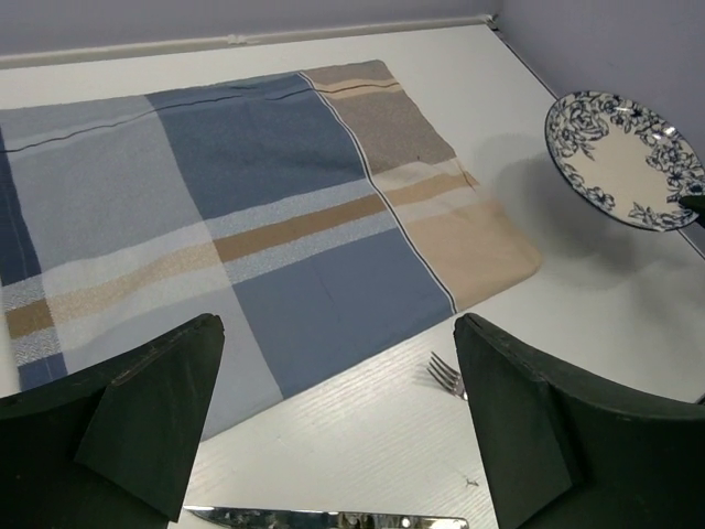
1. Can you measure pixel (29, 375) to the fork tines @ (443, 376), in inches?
14 inches
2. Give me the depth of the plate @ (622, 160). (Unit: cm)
54 centimetres
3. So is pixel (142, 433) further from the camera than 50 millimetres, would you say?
yes
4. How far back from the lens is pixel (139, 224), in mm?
428 millimetres
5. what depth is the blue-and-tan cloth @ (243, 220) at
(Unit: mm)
460 millimetres
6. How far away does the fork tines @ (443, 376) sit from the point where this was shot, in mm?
433 millimetres
